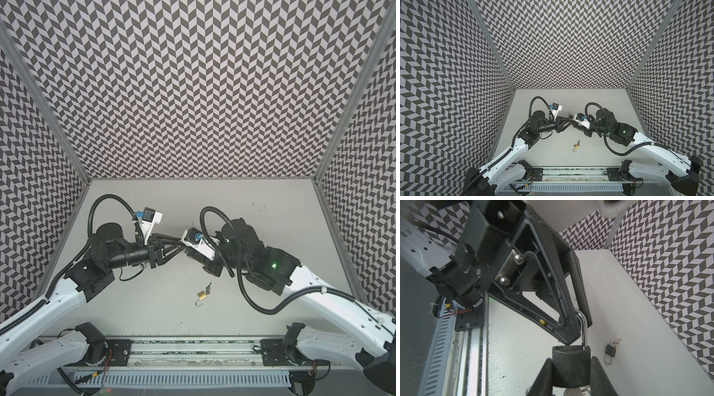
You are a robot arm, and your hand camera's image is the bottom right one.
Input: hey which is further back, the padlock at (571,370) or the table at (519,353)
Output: table
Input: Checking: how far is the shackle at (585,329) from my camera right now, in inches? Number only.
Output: 4.0
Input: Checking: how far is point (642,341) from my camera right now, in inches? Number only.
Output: 17.0
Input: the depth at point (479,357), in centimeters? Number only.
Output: 30.1
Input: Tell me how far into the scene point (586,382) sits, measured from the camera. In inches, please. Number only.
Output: 3.3
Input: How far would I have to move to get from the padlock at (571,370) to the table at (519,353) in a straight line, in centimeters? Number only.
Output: 30.2
